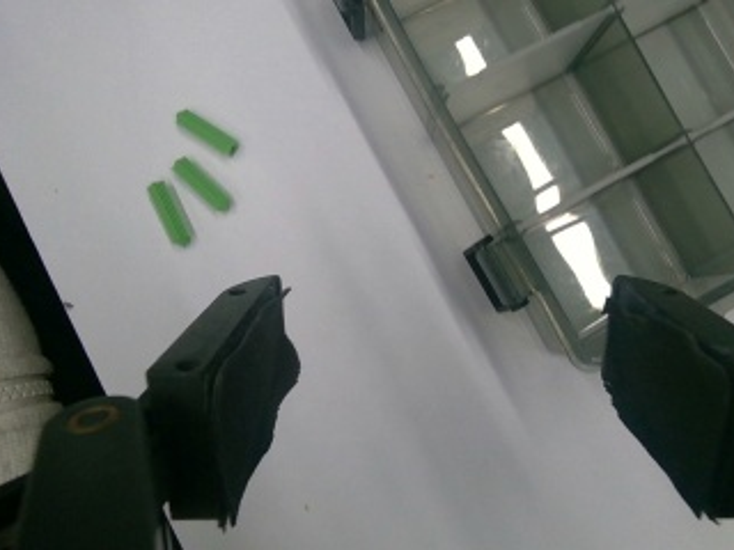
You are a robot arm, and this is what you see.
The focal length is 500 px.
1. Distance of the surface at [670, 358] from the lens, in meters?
0.074 meters.
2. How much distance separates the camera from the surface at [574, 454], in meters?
0.184 meters.
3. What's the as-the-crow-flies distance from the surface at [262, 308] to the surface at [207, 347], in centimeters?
1.6 centimeters.
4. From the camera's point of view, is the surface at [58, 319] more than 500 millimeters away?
No.
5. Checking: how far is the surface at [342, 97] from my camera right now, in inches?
7.7 inches.
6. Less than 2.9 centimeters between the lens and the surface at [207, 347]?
No.
